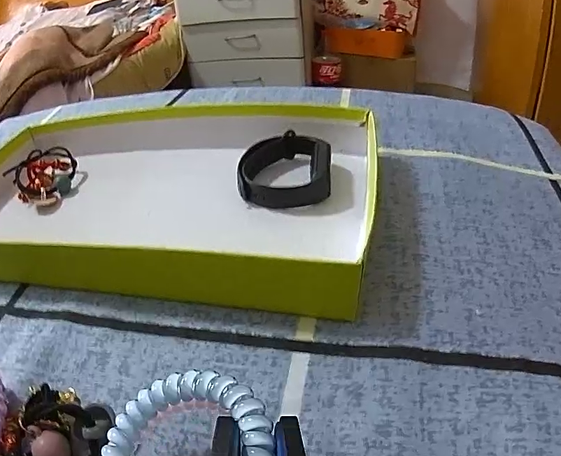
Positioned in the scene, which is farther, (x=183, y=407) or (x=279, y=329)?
(x=279, y=329)

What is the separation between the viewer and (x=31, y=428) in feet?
0.411

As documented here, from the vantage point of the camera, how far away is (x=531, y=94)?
87.0cm

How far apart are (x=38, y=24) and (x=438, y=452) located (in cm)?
188.8

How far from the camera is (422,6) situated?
4.875 ft

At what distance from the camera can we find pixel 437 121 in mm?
325

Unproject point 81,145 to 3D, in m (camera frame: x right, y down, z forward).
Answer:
(-0.157, -0.073, 0.319)

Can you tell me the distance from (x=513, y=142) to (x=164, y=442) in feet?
1.044

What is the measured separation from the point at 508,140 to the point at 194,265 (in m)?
0.270

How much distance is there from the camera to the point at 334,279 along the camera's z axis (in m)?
0.161

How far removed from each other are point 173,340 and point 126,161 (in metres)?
0.178

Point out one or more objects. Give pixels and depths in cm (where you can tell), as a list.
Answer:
- pale blue spiral hair tie (179,406)
- pink ball (53,452): 11.9 cm

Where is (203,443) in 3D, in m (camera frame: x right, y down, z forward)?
(-0.026, 0.074, 0.133)

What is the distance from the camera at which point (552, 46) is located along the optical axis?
2.510 ft

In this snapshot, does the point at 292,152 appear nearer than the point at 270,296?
No

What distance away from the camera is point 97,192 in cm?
26.9

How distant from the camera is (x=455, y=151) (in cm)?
28.7

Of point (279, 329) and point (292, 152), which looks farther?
point (292, 152)
